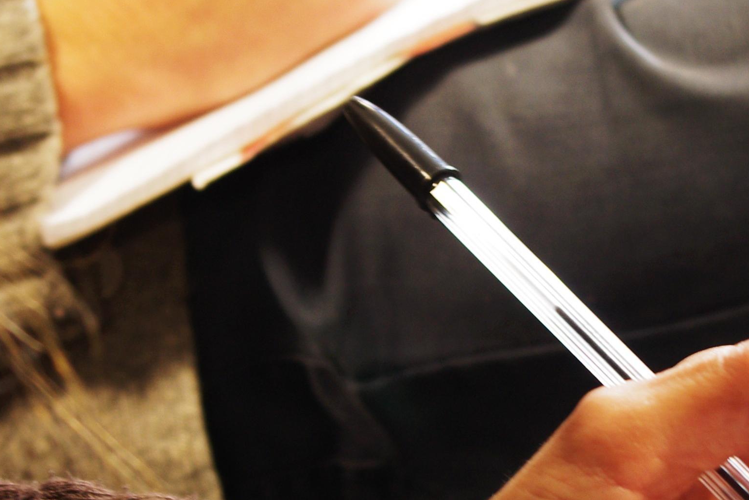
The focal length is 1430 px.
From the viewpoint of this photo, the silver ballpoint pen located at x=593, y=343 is 28 centimeters away.
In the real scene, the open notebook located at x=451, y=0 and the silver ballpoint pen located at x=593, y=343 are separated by 11 centimeters, point to point.
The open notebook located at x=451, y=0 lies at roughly 35 centimeters from the camera.
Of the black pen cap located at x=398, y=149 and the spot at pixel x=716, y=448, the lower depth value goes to the spot at pixel x=716, y=448.
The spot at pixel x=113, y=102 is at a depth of 36 centimeters.
